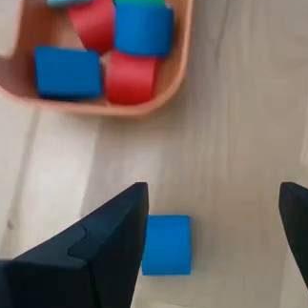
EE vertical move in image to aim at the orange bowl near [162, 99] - up
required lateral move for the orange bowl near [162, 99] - left
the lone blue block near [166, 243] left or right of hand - left
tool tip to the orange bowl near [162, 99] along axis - 6.5 cm
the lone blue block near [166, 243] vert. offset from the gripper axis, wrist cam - 6.6 cm down
